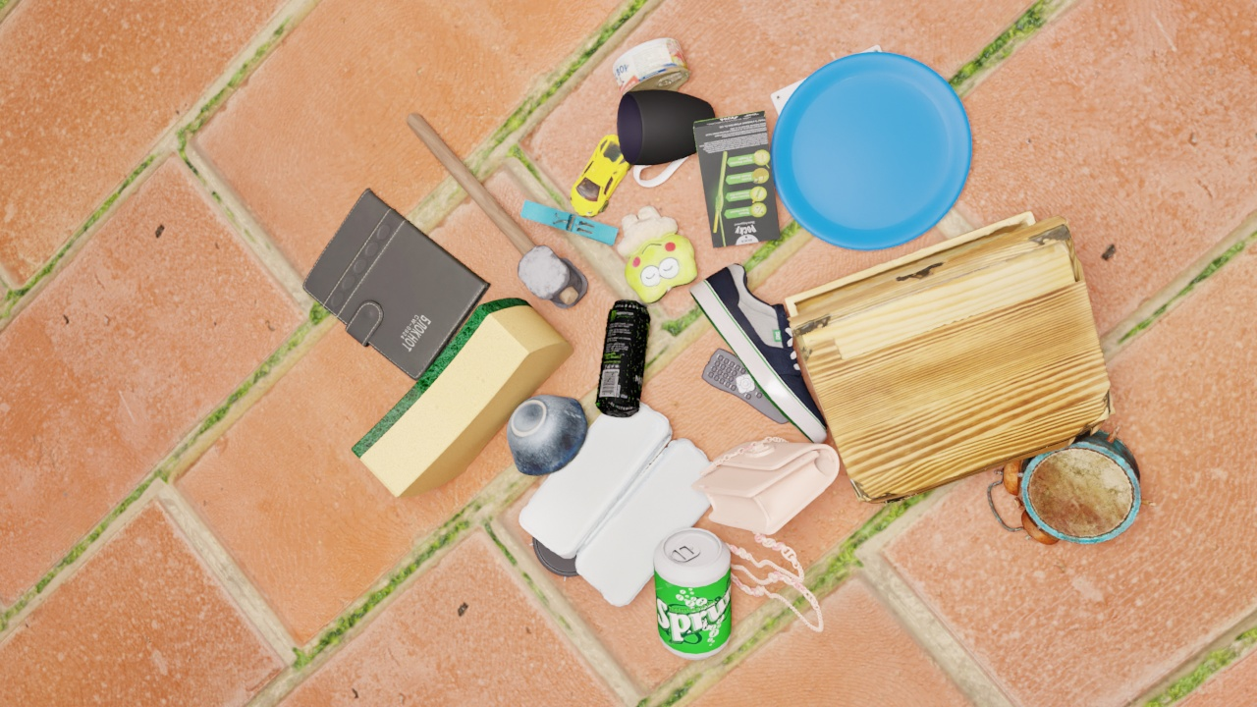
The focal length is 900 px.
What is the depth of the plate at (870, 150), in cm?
104.5
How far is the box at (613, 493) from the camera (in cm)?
106.5
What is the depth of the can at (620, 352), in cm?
107.9
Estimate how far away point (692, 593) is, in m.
1.00
